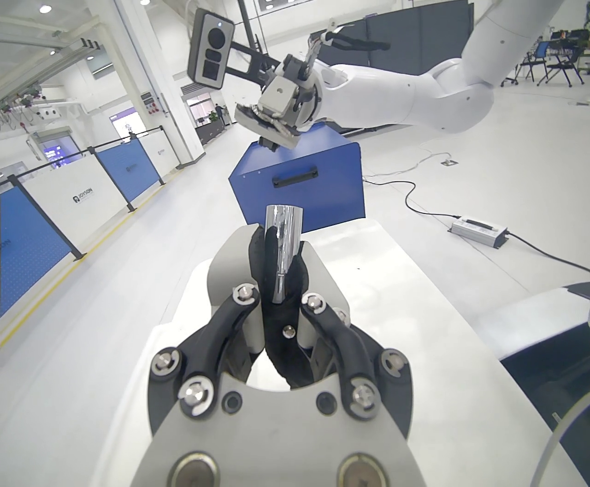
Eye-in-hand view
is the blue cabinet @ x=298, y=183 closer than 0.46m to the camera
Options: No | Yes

No

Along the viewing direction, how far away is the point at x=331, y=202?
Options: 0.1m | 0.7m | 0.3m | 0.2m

0.7m

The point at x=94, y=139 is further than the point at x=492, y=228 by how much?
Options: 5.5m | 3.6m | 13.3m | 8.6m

3.6m

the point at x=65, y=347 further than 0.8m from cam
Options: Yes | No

Yes

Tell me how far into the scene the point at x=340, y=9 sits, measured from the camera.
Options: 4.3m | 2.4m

4.3m

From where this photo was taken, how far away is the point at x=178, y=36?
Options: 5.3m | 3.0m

5.3m

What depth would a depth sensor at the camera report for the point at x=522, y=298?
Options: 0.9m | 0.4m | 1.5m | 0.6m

0.9m

